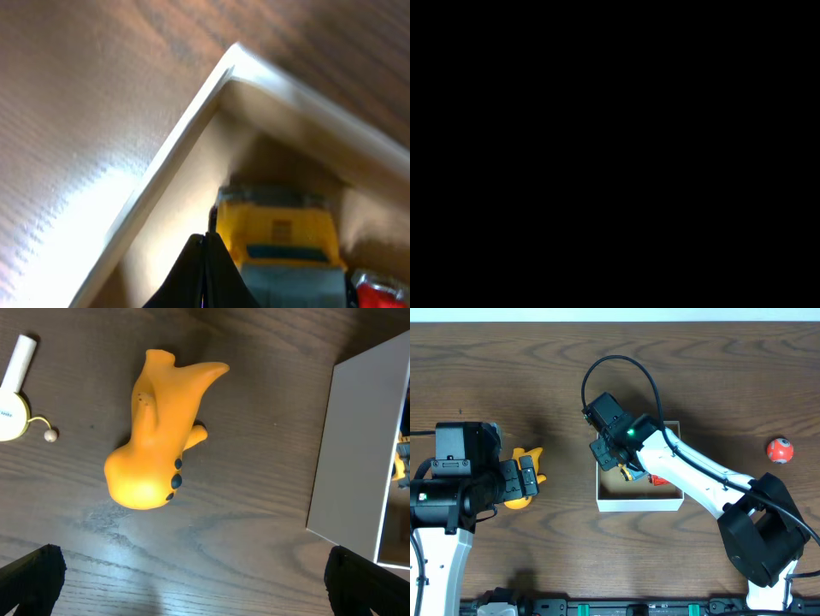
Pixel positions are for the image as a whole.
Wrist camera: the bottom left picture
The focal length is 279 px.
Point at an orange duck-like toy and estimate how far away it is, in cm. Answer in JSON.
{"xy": [155, 436], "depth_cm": 22.2}
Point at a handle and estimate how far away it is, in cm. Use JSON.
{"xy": [20, 364], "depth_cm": 25.7}
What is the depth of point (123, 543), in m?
0.290
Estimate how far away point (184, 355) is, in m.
0.289
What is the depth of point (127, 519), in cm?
28.9
